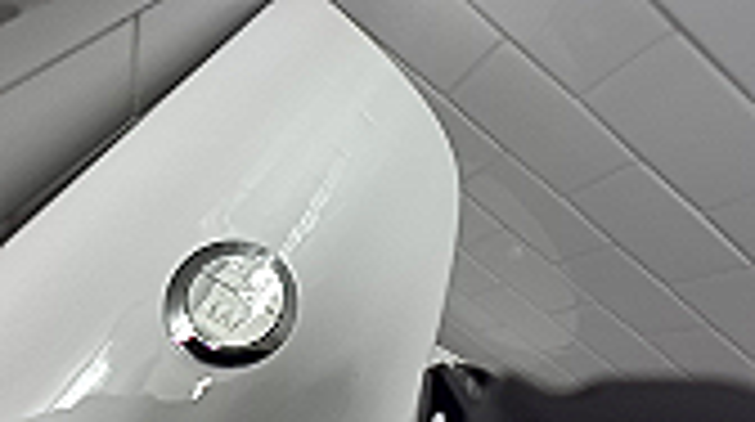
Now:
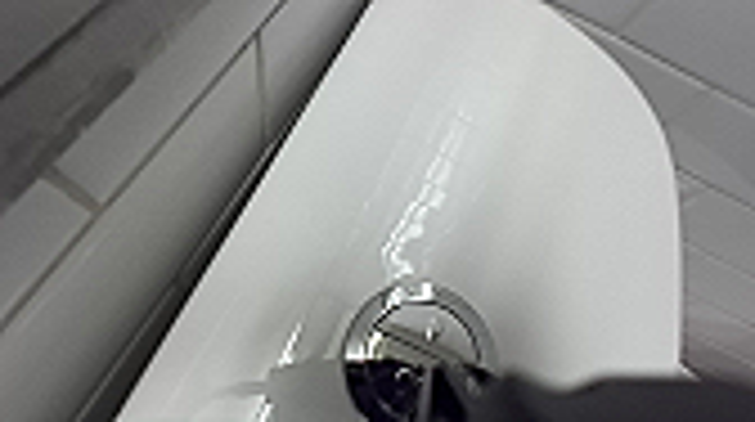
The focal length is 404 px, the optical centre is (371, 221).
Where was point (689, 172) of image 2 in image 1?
[488, 212]
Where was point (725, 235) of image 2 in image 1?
[511, 267]
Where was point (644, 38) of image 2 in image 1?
[461, 101]
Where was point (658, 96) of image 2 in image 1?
[469, 148]
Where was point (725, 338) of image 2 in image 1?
[511, 355]
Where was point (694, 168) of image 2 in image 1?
[491, 209]
